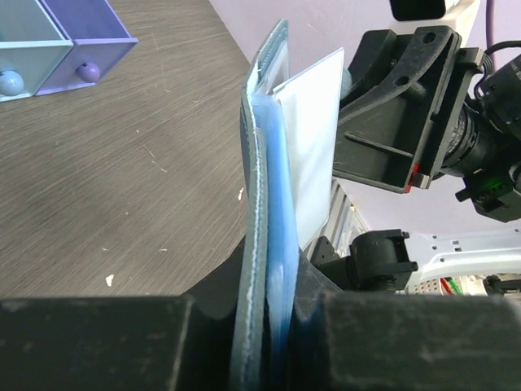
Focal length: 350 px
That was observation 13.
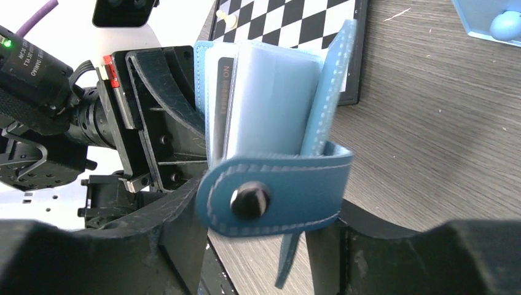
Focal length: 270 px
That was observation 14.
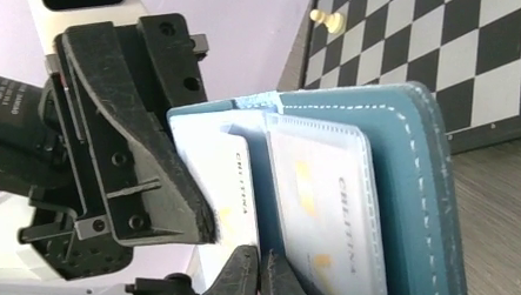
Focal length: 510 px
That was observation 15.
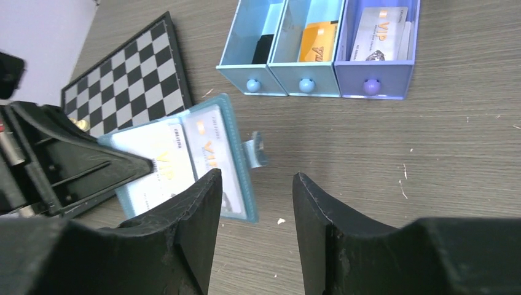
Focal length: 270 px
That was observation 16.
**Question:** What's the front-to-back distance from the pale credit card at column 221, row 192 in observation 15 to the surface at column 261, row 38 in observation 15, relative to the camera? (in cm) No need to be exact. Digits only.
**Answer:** 59

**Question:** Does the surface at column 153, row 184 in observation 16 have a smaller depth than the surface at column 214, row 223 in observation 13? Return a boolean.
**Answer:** true

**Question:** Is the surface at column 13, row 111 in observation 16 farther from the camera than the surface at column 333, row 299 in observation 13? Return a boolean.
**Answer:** true

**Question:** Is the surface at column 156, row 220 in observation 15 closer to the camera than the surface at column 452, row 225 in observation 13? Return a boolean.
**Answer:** true

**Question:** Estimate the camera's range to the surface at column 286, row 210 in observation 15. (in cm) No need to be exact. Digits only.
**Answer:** 12

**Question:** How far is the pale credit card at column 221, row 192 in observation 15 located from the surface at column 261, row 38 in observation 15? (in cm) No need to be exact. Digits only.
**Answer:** 62

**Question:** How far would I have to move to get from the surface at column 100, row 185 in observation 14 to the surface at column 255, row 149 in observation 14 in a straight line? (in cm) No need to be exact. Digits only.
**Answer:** 41

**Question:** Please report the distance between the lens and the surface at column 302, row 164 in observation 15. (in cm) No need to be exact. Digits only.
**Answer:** 11

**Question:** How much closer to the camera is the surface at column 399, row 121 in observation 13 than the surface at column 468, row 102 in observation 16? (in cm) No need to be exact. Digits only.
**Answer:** 7

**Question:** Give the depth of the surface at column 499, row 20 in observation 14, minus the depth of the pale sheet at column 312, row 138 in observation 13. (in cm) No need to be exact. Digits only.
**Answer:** 3

